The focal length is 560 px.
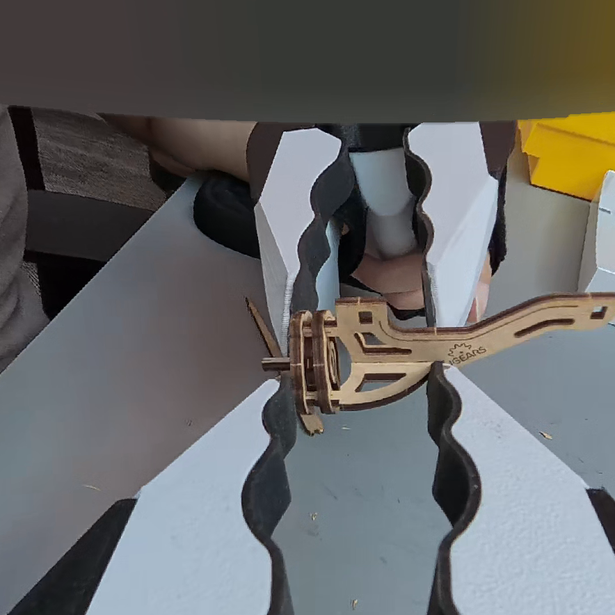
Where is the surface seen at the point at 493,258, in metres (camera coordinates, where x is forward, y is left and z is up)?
(0.219, -0.073, 0.017)

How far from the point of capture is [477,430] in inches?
4.08

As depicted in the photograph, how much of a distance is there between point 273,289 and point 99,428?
0.118 metres

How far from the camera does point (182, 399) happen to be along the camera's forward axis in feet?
0.871

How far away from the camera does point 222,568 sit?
2.96 inches

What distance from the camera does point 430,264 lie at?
0.164 m

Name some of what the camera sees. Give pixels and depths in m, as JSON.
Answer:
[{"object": "assembly", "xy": [393, 349], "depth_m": 0.148}]

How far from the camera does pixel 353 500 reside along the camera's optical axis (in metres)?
0.229

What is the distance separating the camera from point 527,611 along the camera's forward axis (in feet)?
0.209

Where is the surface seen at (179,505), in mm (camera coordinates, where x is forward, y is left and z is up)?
(89, 21, -33)

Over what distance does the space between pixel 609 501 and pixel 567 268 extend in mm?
372

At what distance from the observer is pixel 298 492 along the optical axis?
0.229 meters

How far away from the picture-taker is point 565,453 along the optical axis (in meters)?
0.264
